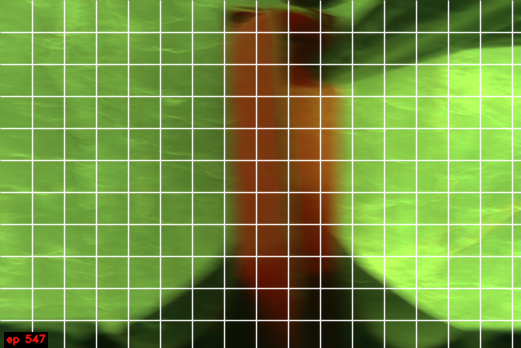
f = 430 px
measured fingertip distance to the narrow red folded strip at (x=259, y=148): 6.4 centimetres.
